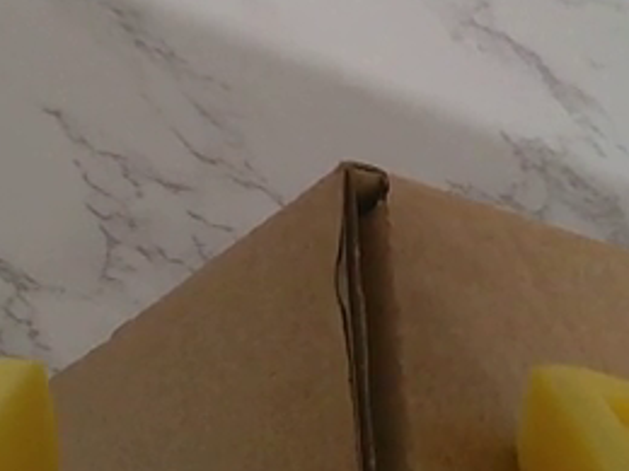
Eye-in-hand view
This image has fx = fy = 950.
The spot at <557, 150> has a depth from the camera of 412 mm.
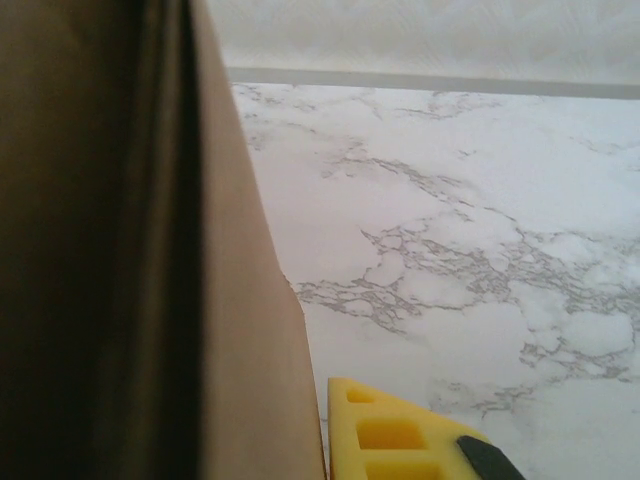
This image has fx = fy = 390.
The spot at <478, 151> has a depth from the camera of 264 mm.
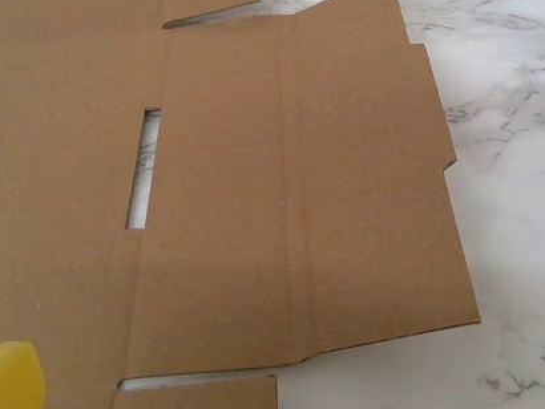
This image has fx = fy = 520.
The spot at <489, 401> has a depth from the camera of 146 mm.
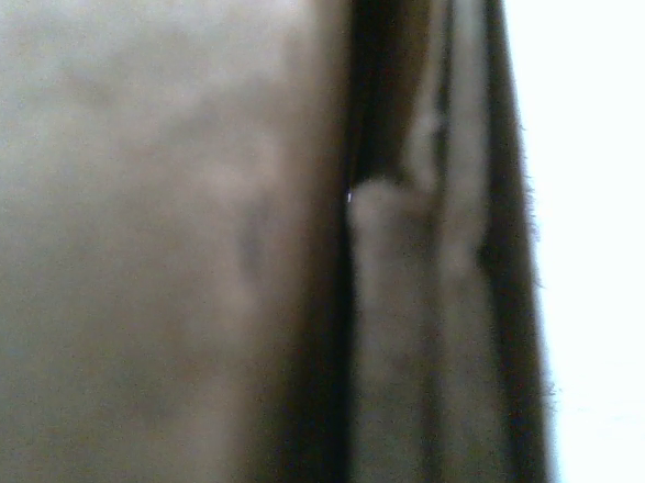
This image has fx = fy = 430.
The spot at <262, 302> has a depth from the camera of 178 mm.
